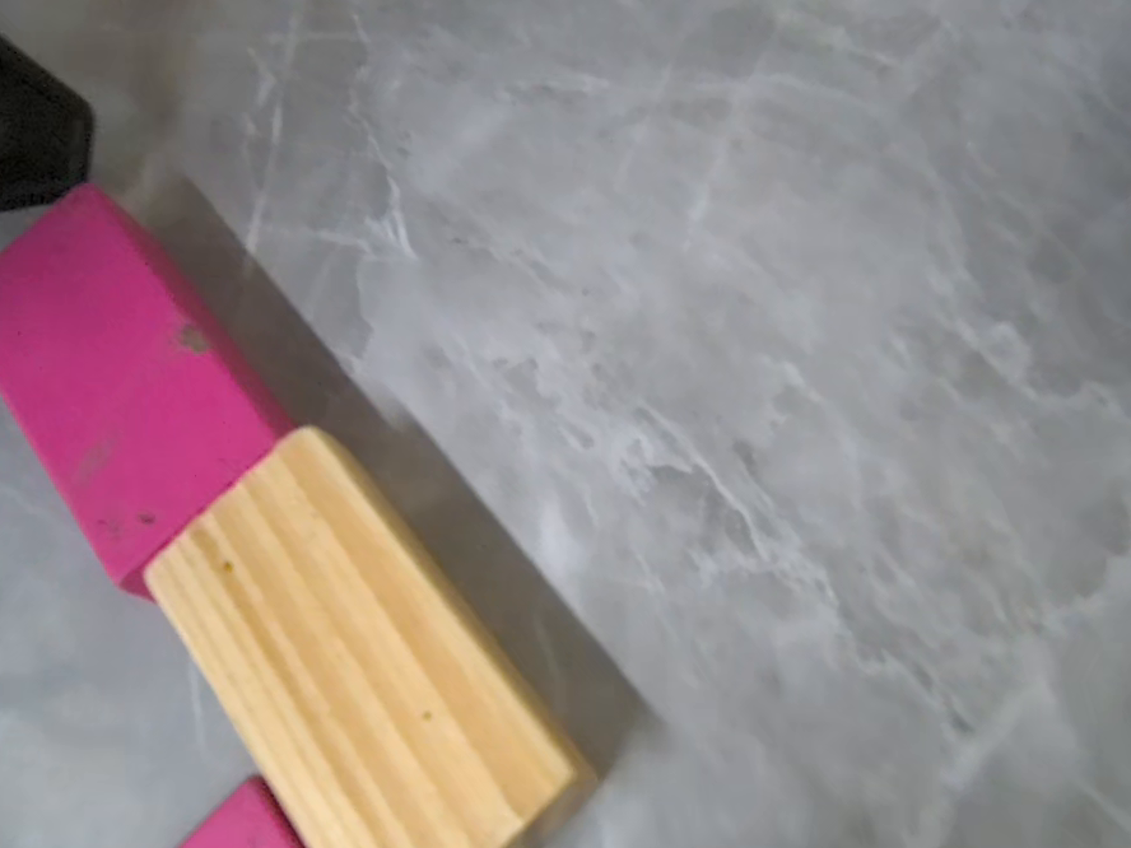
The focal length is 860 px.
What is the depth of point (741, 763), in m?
0.11
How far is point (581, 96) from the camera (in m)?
0.14
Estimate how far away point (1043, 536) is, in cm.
11.1
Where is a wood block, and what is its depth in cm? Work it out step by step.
Pixel: (375, 685)
Edge pixels: (260, 769), (470, 609)
Apparent size = √((470 − 260)² + (769 − 609)²) = 264 px
Physical size ≈ 3.1 cm
Depth = focal length × physical size ÷ apparent size = 860 × 3.1 ÷ 264 = 10.1 cm
